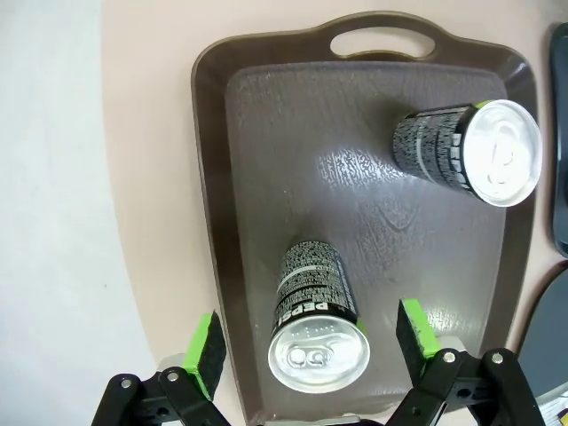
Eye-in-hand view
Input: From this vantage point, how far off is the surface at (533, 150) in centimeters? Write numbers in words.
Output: twelve centimetres
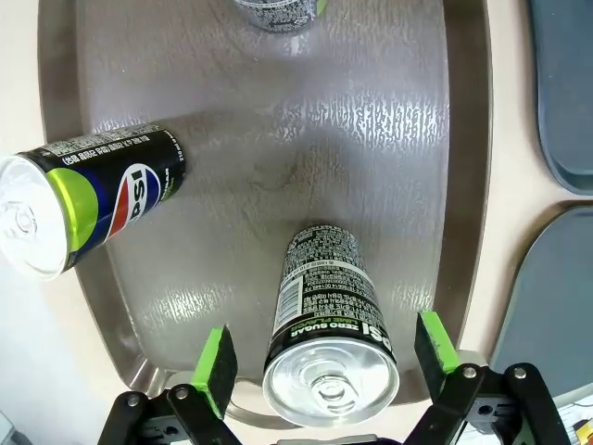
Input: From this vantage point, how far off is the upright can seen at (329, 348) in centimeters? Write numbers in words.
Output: ten centimetres
